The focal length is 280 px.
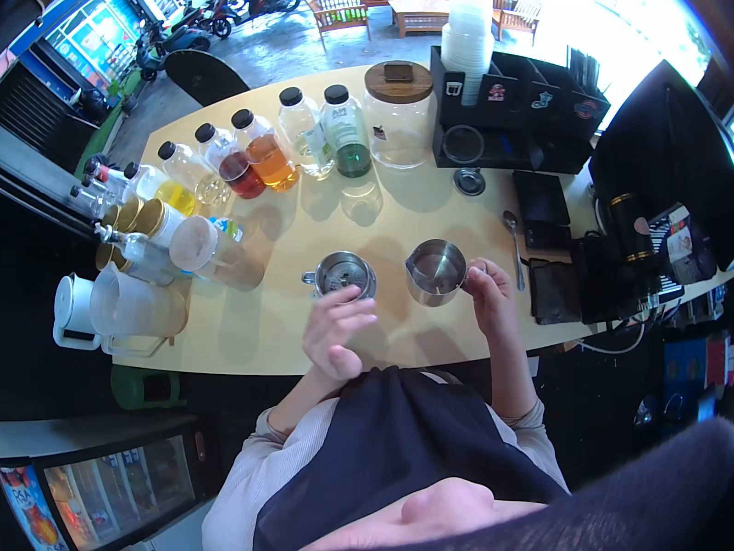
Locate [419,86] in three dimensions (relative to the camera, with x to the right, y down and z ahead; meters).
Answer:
(0.099, -0.330, 0.408)

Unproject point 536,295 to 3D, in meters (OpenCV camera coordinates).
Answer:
(0.355, 0.039, 0.510)

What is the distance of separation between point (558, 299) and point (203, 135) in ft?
2.569

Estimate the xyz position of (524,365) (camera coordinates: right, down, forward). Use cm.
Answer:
(23.3, 12.8, 35.2)

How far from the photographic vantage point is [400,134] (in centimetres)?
62.3

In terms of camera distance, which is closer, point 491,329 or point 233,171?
point 491,329

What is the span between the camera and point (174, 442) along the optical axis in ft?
3.535

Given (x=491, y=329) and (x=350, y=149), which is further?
(x=350, y=149)

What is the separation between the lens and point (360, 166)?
0.587 meters

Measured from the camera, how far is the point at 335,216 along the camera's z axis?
0.594 meters

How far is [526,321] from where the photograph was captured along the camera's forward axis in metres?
0.504

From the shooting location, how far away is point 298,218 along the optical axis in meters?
0.600

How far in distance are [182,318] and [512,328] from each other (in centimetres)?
68.0

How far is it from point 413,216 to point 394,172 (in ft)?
0.401

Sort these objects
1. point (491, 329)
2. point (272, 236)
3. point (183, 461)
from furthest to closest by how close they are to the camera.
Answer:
point (183, 461) > point (272, 236) > point (491, 329)

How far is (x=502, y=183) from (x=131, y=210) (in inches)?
33.63

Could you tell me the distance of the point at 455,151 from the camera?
0.614 m

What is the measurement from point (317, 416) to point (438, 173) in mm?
588

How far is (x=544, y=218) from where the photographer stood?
52.5 cm

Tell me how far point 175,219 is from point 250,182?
19.7 centimetres

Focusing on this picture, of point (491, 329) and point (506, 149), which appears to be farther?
point (506, 149)

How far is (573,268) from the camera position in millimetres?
507

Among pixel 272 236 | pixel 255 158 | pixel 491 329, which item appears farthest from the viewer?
pixel 272 236
